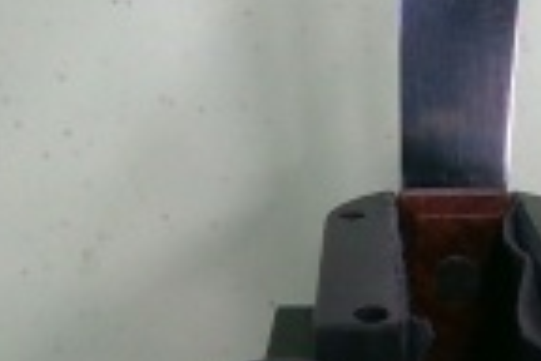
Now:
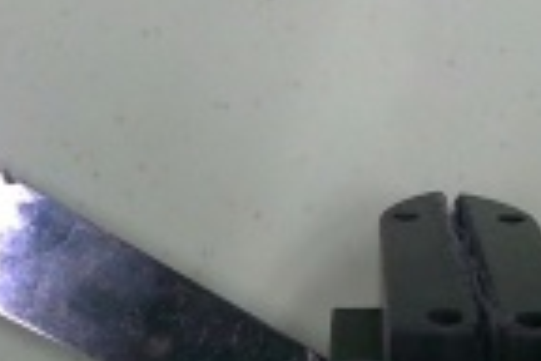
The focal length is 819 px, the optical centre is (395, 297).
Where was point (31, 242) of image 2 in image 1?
moved
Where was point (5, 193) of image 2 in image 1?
moved
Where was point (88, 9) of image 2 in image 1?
out of view
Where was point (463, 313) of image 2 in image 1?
on the gripper
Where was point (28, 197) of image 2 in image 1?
moved
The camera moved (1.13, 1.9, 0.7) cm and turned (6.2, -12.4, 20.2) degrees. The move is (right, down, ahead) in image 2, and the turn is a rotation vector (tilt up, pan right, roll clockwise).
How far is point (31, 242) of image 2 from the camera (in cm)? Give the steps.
In image 1: it moved, so can't triangulate
Estimated depth ≈ 10.4 cm
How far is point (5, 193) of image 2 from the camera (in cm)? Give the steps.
In image 1: it moved, so can't triangulate
Estimated depth ≈ 10.4 cm
